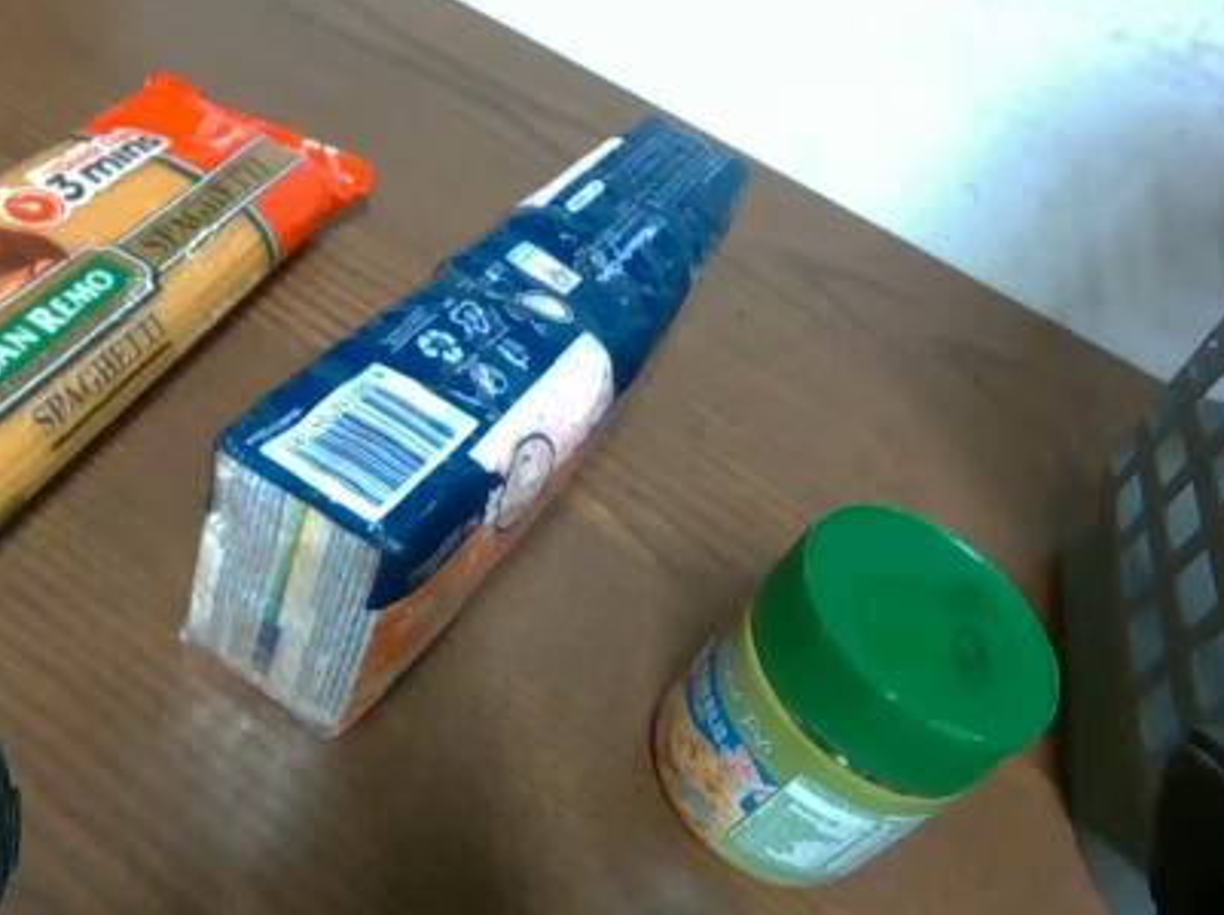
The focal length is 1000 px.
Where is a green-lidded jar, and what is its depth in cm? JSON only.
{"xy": [847, 709], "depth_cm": 21.5}
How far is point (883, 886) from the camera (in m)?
0.273
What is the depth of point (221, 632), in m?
0.244
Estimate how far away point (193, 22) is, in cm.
48.8
